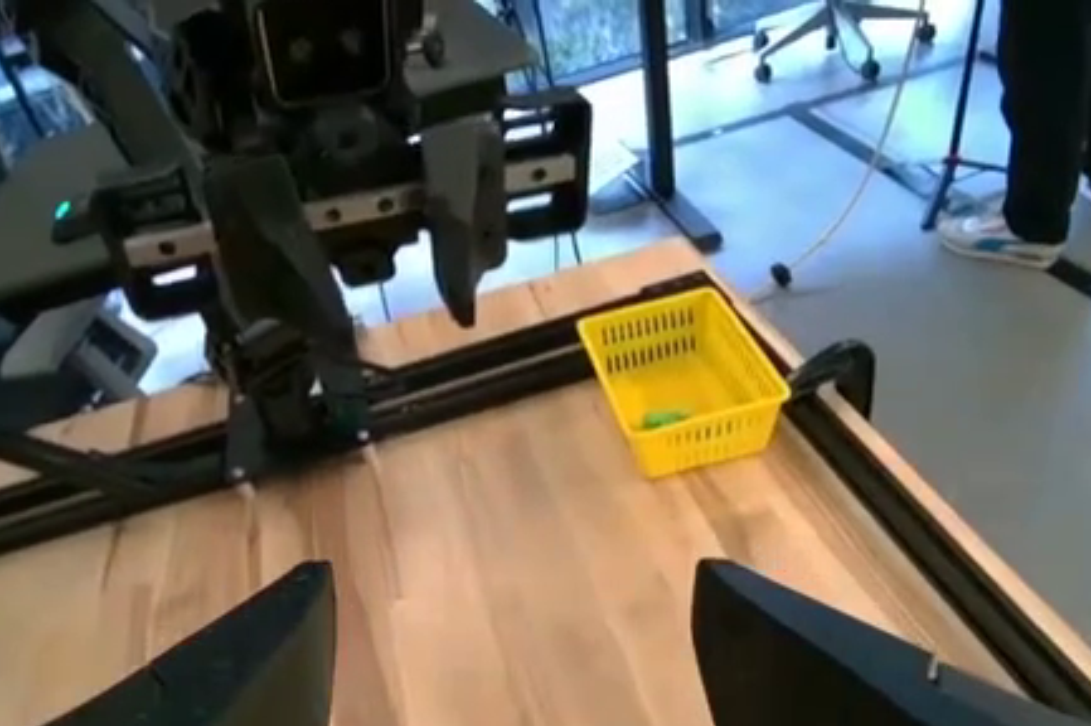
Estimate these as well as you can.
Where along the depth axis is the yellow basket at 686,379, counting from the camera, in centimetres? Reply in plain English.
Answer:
The range from the camera to the yellow basket at 686,379 is 66.0 centimetres.
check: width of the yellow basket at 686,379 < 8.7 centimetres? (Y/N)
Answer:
N
